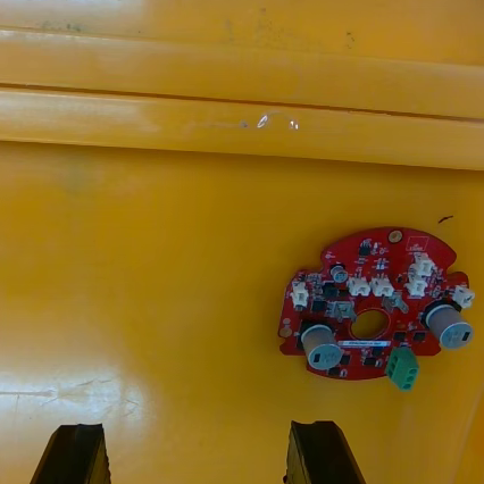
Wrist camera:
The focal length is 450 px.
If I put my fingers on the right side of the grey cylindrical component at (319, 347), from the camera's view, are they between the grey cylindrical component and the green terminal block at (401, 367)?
Yes
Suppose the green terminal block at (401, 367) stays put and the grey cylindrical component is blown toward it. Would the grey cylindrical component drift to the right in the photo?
Yes
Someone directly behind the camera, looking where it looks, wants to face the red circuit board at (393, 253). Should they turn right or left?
Right
